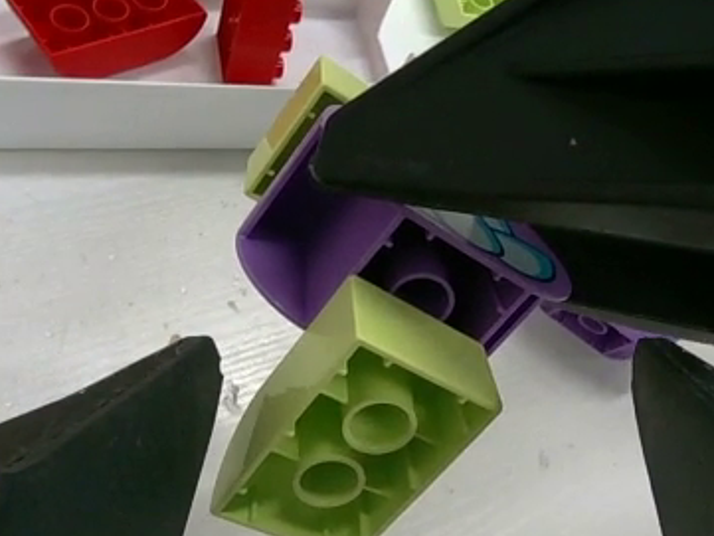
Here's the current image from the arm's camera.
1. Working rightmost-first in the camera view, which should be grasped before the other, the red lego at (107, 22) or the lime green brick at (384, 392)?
The lime green brick
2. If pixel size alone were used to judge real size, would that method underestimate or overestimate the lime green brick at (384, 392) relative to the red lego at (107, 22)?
Overestimate
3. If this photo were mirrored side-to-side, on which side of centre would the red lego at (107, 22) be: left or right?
Right
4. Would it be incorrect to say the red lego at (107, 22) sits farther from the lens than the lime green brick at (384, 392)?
No
